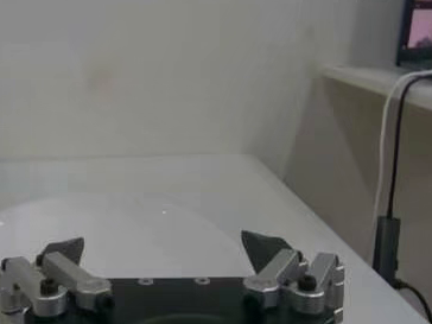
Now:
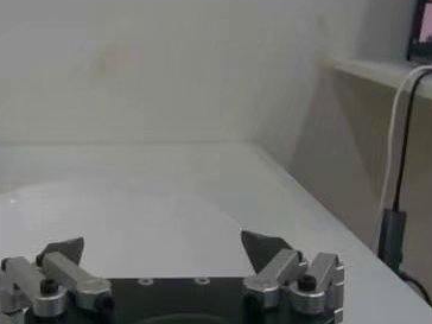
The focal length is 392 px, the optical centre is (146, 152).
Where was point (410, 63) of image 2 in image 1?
[400, 69]
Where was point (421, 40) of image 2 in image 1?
[410, 46]
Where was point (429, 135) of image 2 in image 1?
[423, 139]
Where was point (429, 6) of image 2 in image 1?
[416, 12]
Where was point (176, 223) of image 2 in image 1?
[170, 238]
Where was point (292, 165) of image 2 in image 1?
[288, 173]
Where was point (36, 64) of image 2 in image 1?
[29, 81]
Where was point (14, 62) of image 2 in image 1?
[8, 80]
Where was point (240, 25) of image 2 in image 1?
[230, 36]
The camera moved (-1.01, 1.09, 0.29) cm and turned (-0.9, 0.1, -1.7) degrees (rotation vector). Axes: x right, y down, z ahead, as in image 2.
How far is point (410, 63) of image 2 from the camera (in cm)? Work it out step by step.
Match in image 1: (400, 69)
Lens distortion: small
Corrected for the turn = (400, 69) rotated by (0.9, -0.1, 1.7) degrees = (402, 70)
Disparity in x = 402 - 410 = -8 px, too small to triangulate
Estimated depth ≈ 61.9 cm
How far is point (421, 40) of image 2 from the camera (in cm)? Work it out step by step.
Match in image 1: (410, 46)
Lens distortion: small
Corrected for the turn = (410, 46) rotated by (0.9, -0.1, 1.7) degrees = (413, 47)
Disparity in x = 413 - 421 = -8 px, too small to triangulate
Estimated depth ≈ 59.0 cm
